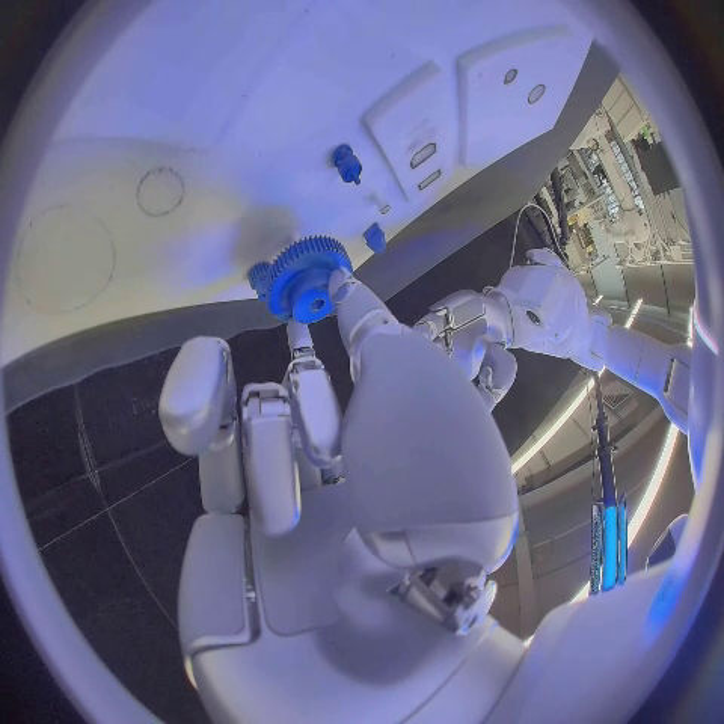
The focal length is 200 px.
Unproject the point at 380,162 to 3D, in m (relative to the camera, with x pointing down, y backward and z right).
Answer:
(-0.119, -0.124, 0.019)

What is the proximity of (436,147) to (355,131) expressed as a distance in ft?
0.24

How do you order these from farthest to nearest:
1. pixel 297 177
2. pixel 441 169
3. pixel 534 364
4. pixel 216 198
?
pixel 534 364 → pixel 441 169 → pixel 297 177 → pixel 216 198

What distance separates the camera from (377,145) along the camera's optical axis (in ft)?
0.35

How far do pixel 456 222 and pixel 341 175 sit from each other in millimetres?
311

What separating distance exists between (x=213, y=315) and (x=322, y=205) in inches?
5.58

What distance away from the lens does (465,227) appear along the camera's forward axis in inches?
14.59

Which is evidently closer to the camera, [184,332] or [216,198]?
[216,198]

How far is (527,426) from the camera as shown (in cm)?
104.8

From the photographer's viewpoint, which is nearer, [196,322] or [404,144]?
[404,144]

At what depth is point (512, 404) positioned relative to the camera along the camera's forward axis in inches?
41.35

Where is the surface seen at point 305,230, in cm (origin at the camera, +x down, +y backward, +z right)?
(-8.9, -15.6, -4.2)

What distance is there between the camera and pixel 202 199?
0.250 feet

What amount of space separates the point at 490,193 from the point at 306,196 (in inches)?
12.72

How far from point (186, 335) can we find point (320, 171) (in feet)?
0.62

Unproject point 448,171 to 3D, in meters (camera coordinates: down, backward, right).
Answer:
(-0.147, -0.152, 0.090)

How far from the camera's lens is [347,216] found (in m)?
0.17

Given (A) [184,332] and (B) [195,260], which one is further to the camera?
(A) [184,332]

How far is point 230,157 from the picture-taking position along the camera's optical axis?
68 millimetres

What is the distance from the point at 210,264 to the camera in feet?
0.39

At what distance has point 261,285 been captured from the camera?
15.4cm

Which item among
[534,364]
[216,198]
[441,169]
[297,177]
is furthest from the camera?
[534,364]

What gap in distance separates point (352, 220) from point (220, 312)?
15.5cm
